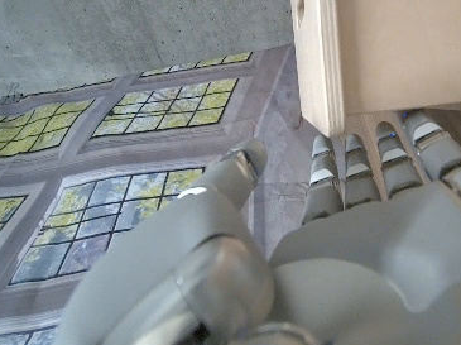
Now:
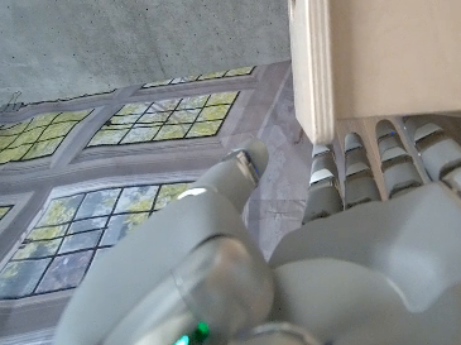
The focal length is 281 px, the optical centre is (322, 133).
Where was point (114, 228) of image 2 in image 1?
[127, 213]
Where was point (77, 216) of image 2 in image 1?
[90, 203]
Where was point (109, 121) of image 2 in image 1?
[111, 111]
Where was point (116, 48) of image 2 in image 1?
[112, 36]
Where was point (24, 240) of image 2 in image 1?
[42, 227]
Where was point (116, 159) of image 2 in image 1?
[123, 149]
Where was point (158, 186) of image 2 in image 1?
[166, 173]
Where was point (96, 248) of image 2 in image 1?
[112, 232]
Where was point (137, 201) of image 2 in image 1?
[146, 188]
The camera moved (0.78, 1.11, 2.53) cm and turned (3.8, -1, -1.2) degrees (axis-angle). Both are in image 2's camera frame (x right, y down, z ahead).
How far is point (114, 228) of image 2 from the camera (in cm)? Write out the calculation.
Match in image 1: (127, 213)
Lens distortion: small, but non-square pixels can throw off triangulation
Depth by eye ~ 46.4 cm
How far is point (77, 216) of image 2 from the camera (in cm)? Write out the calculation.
Match in image 1: (90, 203)
Lens distortion: small, but non-square pixels can throw off triangulation
Depth by eye ~ 48.4 cm
